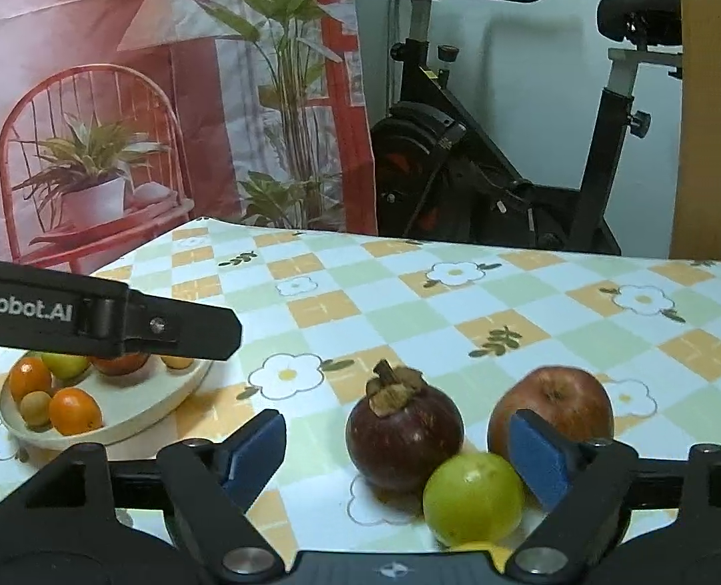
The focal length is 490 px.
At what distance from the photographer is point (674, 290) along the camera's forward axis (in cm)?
38.4

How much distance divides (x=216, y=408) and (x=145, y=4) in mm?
899

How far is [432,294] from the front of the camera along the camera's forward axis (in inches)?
17.07

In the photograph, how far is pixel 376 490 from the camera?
245mm

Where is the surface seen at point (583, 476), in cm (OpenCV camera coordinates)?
(3.8, 3.2, 7.5)

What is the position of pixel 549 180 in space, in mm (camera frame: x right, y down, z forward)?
(524, -314, 1300)

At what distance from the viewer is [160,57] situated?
0.888 metres

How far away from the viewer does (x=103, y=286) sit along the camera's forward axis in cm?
10.8

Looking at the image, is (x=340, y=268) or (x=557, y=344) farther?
(x=340, y=268)

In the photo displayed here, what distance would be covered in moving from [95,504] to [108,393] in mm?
318

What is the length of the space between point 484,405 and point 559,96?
3.779 feet

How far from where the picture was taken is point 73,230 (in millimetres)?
891

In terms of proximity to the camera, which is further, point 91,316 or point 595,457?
point 91,316

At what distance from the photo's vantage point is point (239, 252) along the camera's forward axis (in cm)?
58.9

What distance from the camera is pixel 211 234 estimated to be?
668mm

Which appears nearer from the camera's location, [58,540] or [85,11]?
[58,540]

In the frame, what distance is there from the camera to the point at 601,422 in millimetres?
204

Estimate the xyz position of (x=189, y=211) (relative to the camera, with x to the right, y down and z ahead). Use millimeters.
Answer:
(-376, -177, 1042)

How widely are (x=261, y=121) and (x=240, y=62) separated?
14.8 centimetres

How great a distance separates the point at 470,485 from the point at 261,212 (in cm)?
103.3

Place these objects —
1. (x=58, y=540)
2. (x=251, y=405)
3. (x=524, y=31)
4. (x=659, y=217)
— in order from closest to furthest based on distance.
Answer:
(x=58, y=540), (x=251, y=405), (x=659, y=217), (x=524, y=31)

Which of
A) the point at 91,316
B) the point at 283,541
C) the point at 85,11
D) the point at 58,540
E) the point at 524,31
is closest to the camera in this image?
the point at 58,540

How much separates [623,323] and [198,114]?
0.936 metres
